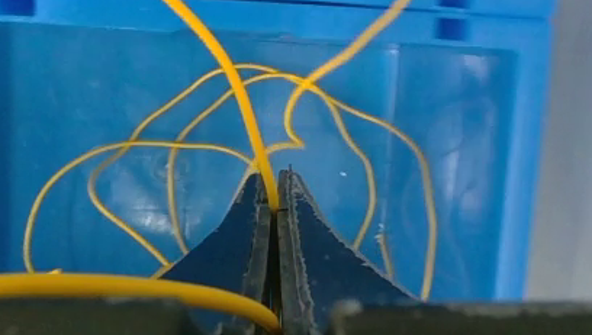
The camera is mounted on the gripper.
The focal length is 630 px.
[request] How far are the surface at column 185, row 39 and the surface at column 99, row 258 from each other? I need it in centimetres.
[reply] Approximately 11.4 centimetres.
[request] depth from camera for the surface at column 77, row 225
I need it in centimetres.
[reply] Approximately 30.1 centimetres.
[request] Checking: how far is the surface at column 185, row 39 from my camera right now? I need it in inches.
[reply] Approximately 11.5 inches.
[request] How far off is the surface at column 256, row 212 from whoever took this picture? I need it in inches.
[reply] Approximately 4.6 inches.
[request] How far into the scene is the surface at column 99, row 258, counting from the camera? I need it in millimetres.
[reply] Approximately 306 millimetres.
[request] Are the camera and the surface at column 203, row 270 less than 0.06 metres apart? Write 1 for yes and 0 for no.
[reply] 0
